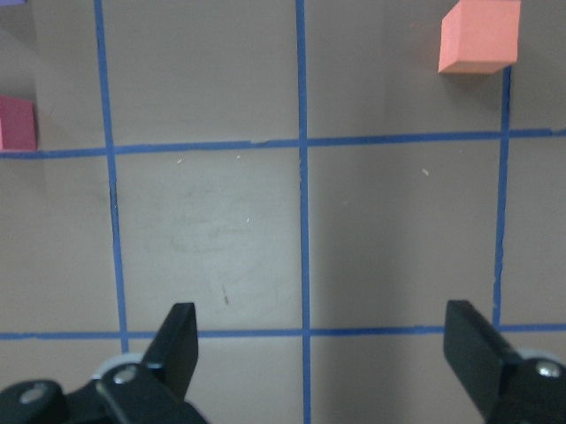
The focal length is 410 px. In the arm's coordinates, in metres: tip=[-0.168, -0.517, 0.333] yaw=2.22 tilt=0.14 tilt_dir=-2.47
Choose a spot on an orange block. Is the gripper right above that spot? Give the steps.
Orange block: at (480, 28)
Spot straight below the gripper: (307, 221)
Offset right in the image ~ 0.178 m
Offset up in the image ~ 0.203 m
Image right, in the arm's axes = (cos(yaw), sin(yaw)) = (cos(2.22), sin(2.22)) = (-0.605, 0.797)
Image up, in the arm's axes = (-sin(yaw), cos(yaw)) = (-0.797, -0.605)
Move = offset right * image right + offset up * image up = 0.178 * (-0.605, 0.797) + 0.203 * (-0.797, -0.605) = (-0.269, 0.019) m
Goal = tip + move = (-0.168, -0.517) + (-0.269, 0.019) = (-0.437, -0.498) m
Distance to move = sqrt((-0.269)**2 + 0.019**2) = 0.270 m
Lined up (within 0.02 m)? 0.270 >= 0.02, so no
